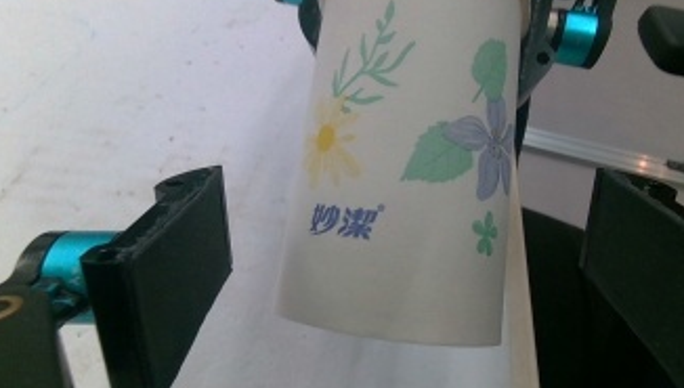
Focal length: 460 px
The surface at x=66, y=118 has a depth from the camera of 0.28 m.
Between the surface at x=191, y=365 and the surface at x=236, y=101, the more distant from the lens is the surface at x=236, y=101.
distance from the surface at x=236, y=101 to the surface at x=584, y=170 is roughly 1.03 m
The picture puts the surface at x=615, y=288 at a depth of 0.09 m.
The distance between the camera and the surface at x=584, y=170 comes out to 1.09 m.
